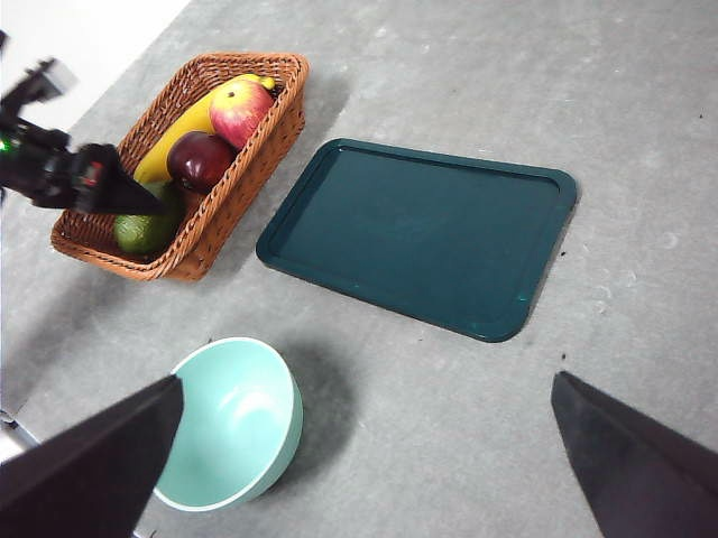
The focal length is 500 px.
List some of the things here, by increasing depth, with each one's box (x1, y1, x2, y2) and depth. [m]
- mint green bowl: [155, 337, 303, 511]; 0.400 m
- dark green tray: [257, 139, 577, 342]; 0.424 m
- brown wicker basket: [52, 53, 309, 280]; 0.470 m
- green avocado: [113, 182, 185, 254]; 0.490 m
- red apple: [167, 131, 236, 194]; 0.509 m
- red apple: [210, 80, 274, 150]; 0.518 m
- yellow banana: [134, 74, 275, 183]; 0.547 m

